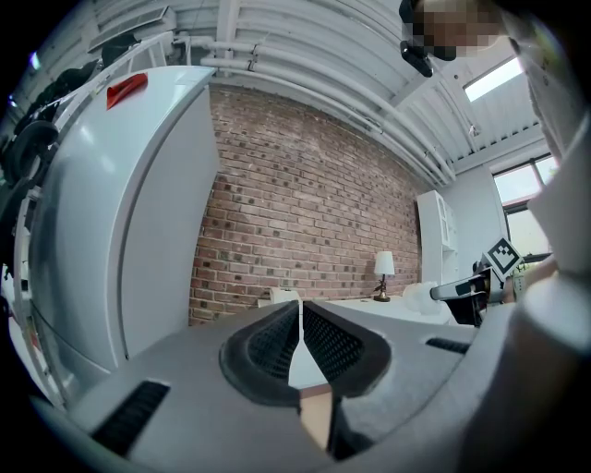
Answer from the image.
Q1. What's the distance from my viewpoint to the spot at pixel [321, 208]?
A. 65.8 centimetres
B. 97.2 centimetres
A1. B

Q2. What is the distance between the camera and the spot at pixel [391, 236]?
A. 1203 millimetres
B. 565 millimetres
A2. A

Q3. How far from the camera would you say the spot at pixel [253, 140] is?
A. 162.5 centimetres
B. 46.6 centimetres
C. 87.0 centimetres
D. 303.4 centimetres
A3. C

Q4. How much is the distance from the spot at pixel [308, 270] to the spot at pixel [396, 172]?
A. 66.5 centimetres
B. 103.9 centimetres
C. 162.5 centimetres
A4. C

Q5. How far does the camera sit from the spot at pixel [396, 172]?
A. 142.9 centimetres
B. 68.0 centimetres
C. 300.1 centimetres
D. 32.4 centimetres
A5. A

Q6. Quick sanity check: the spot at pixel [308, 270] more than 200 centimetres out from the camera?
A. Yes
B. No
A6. B

